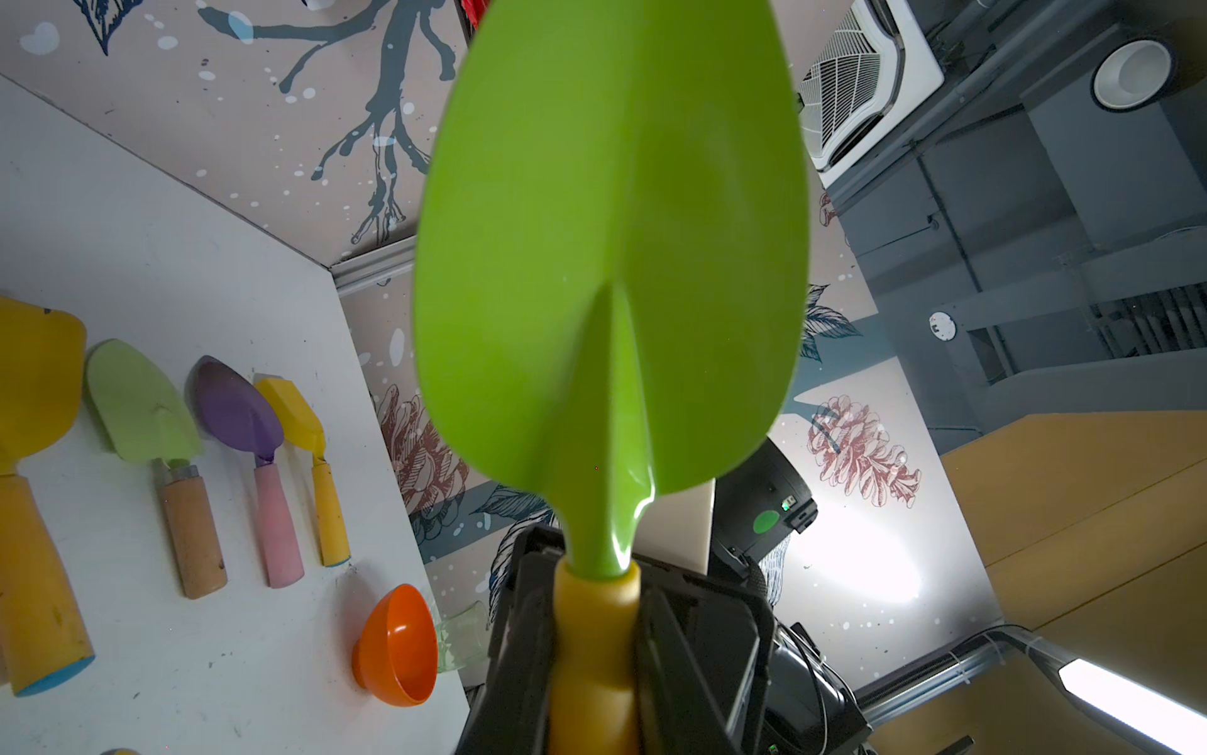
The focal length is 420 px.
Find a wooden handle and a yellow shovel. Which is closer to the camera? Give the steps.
Wooden handle: at (186, 501), depth ≈ 30.7 cm
Yellow shovel: at (303, 428), depth ≈ 45.1 cm
Depths: 30.7 < 45.1
Closer: wooden handle
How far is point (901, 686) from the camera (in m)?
0.753
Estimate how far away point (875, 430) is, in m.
0.808
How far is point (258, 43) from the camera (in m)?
0.408
